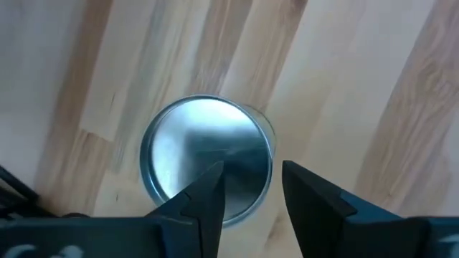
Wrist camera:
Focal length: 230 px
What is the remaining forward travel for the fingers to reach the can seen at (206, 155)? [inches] approx. 0.5 inches
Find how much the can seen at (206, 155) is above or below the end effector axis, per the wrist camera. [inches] up 0.1 inches
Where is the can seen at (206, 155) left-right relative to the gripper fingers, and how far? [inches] left 0.9 inches
